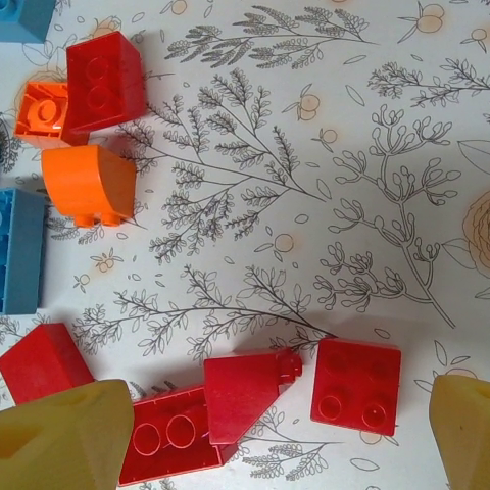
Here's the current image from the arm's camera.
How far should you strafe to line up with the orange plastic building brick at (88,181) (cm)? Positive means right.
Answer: -8.8
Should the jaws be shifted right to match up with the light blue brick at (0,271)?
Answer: No
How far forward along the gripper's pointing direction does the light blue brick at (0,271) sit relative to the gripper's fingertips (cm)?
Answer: 11.1
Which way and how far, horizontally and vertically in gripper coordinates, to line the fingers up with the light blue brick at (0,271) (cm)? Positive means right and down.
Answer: -14.4, 2.7
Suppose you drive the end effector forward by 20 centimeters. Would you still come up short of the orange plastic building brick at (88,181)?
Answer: No
